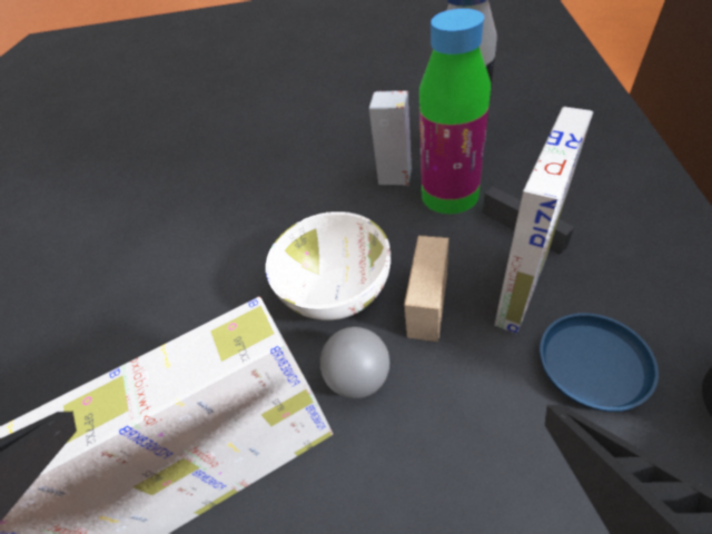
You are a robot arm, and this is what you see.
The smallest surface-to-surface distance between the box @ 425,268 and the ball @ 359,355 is 0.020 metres.
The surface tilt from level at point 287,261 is 66°.
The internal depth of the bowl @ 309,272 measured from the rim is 0.037 metres.
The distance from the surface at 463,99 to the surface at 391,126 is 0.072 metres.
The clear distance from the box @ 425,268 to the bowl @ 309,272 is 0.015 metres.
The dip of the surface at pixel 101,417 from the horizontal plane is 0°.
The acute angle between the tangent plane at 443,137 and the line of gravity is 0°.
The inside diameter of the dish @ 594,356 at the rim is 0.056 metres.
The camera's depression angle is 50°.
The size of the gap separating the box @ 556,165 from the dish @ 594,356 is 0.014 metres.
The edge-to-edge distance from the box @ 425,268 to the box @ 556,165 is 0.033 metres.
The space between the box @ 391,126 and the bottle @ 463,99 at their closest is 0.014 metres.
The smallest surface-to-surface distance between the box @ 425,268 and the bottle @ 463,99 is 0.062 metres.
